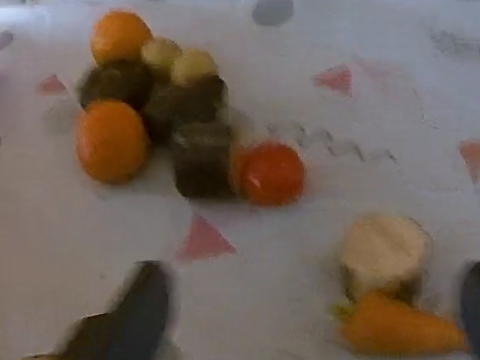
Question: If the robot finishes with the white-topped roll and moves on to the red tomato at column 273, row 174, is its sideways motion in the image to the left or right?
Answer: left

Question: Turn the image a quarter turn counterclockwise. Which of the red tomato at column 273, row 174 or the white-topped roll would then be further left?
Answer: the red tomato

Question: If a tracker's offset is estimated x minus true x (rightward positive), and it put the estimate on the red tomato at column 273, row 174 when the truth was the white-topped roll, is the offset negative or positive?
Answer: negative

